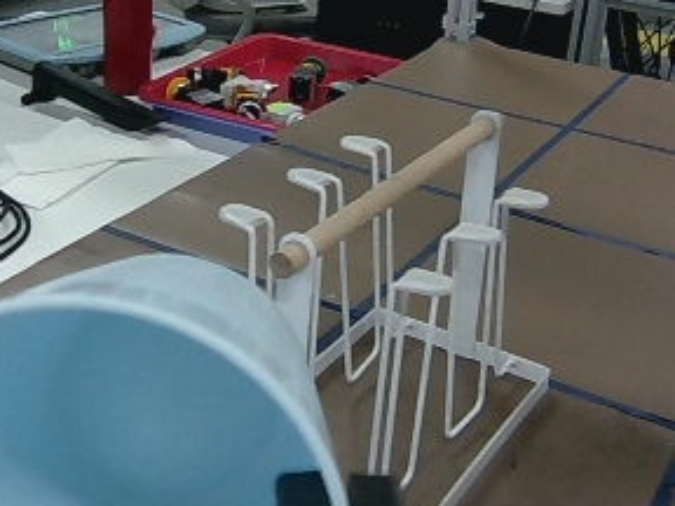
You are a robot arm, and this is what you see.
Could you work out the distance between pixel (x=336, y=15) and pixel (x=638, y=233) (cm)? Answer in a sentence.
Pixel (x=336, y=15) and pixel (x=638, y=233) are 137.5cm apart.
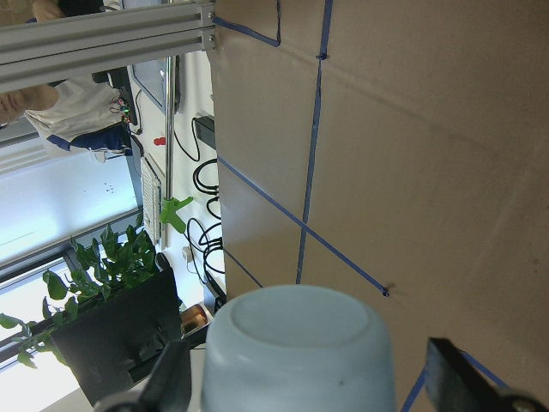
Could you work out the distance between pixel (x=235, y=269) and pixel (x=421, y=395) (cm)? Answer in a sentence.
Pixel (x=235, y=269) and pixel (x=421, y=395) are 46.4cm apart.
